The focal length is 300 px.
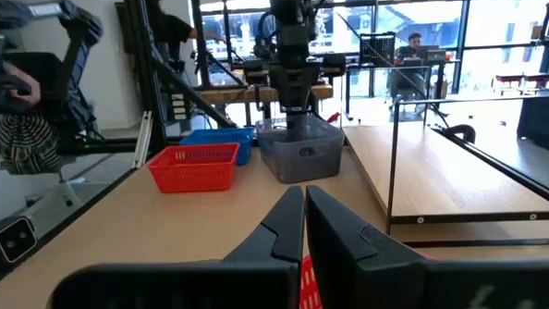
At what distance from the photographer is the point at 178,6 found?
2.964 m

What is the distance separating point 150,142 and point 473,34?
3448mm

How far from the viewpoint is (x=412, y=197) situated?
0.386 m

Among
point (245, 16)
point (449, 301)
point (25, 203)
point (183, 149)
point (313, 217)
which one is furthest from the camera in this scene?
point (245, 16)

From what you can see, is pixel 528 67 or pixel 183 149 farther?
pixel 528 67

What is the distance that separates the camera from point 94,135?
0.857m

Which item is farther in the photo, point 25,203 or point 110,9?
point 110,9

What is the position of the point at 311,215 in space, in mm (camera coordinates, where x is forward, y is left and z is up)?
(90, -11, -18)

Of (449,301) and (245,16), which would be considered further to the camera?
(245,16)

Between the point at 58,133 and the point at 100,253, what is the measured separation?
1.878 feet

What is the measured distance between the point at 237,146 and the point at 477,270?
596 millimetres

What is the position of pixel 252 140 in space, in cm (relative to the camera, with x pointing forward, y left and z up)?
(70.7, 5.0, 3.3)

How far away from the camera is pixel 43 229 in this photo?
1.465ft

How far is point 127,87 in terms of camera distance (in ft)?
10.884

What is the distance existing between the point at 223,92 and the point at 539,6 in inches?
129.35

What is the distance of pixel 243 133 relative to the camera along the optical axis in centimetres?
71.5

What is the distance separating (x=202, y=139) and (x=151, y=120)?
15.7 centimetres

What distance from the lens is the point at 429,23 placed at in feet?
9.806

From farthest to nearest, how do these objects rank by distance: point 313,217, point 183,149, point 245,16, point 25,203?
point 245,16 > point 25,203 > point 183,149 > point 313,217

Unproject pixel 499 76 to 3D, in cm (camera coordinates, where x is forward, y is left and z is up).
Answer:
(299.4, -229.7, 79.7)

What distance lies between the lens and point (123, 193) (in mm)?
560

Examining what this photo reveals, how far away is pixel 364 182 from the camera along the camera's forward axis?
532 mm

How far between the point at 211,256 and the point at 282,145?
220 millimetres
